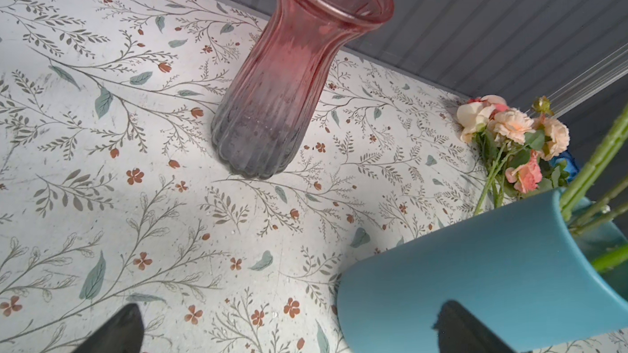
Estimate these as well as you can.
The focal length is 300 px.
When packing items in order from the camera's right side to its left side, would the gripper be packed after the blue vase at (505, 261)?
yes
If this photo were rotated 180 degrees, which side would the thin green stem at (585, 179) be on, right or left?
left
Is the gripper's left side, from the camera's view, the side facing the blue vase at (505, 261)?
no
